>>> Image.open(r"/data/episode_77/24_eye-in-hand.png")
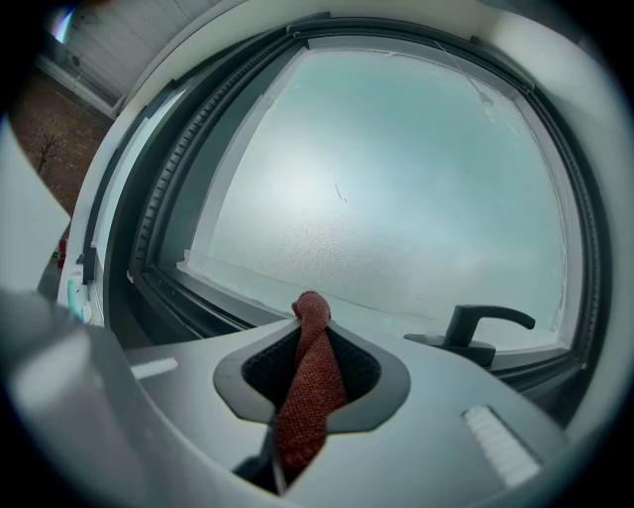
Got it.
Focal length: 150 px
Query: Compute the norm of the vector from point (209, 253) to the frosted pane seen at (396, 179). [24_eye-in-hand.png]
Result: about 28.6 cm
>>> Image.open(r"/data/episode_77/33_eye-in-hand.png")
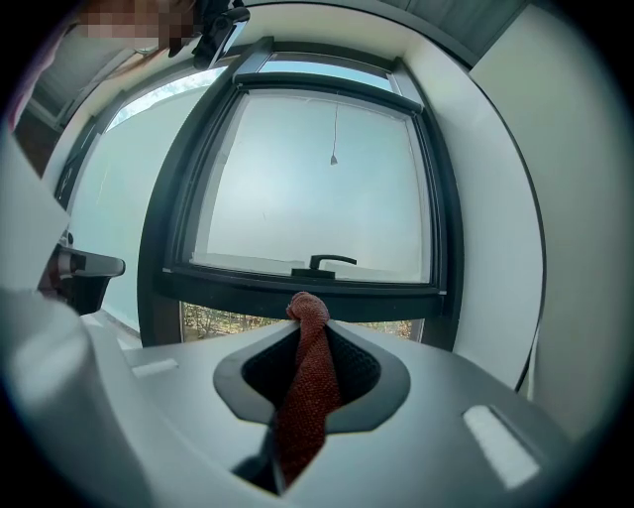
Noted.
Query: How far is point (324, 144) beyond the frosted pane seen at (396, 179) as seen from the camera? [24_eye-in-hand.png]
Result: about 2.8 cm
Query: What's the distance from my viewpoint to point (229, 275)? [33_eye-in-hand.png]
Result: about 34.4 cm
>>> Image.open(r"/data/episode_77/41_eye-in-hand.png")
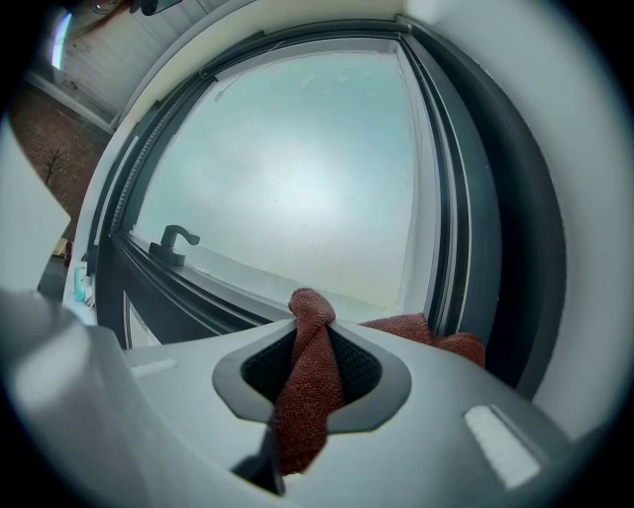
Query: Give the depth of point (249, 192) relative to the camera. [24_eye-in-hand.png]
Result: about 20.4 cm
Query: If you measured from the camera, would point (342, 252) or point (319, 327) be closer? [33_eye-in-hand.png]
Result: point (319, 327)
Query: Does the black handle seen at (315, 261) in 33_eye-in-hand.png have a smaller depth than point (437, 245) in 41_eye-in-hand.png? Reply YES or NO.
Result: NO
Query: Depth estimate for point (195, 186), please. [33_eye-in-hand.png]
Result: about 36.5 cm
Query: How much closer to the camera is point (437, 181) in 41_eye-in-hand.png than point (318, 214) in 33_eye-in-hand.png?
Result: 33.5 cm
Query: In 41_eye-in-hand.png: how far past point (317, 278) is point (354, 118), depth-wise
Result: about 2.8 cm
